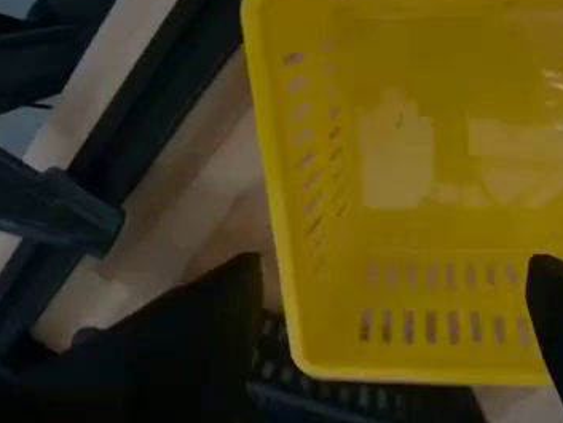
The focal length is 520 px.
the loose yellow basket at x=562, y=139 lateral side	Right
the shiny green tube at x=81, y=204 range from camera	Not visible
